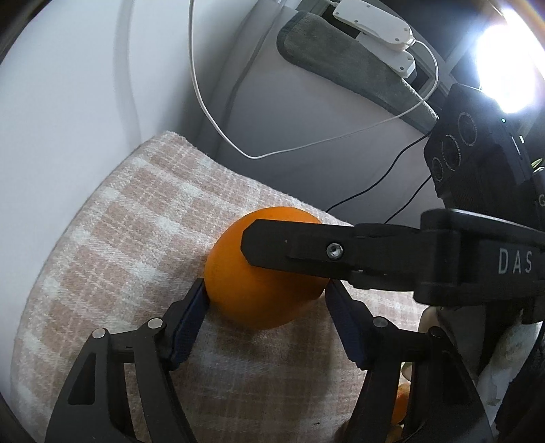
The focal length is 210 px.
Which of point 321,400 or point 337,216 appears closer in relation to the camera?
point 321,400

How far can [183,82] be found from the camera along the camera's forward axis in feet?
0.55

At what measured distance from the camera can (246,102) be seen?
286 millimetres

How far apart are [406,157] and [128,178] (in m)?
0.39

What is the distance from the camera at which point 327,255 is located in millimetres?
64

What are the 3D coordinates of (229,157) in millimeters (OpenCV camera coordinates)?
(-69, -123, 357)

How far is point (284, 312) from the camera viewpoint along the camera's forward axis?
9.4 centimetres

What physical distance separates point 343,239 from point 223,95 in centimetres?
31.7

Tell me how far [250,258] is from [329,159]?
0.974 ft

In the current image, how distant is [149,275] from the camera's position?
0.355 ft

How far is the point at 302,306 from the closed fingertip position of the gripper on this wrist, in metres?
0.04

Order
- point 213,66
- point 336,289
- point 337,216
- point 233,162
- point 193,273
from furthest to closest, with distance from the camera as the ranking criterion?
point 337,216
point 233,162
point 213,66
point 193,273
point 336,289

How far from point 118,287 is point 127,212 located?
0.05 meters

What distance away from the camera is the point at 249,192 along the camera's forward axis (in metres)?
0.19

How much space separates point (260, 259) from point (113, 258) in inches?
3.67

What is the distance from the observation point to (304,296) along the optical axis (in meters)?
0.09

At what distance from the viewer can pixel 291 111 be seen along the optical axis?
11.19 inches

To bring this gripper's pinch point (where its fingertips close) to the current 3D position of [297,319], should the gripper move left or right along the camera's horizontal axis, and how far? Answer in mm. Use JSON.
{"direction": "right", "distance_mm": 21}

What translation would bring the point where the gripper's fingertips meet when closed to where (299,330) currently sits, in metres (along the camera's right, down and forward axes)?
(0.022, 0.039, 0.003)

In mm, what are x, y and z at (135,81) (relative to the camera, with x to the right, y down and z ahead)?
(-92, -100, 97)

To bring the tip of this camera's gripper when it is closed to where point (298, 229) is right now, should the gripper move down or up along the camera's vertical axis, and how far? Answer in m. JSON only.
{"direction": "up", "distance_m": 0.034}

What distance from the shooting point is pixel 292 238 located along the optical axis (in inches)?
2.81

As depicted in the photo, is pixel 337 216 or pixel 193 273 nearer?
pixel 193 273

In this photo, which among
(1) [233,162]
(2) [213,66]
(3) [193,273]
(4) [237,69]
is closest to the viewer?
(3) [193,273]

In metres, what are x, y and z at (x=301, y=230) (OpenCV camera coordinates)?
(0.011, 0.001, 0.071)

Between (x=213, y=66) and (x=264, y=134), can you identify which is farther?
(x=264, y=134)

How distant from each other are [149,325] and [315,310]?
0.12m
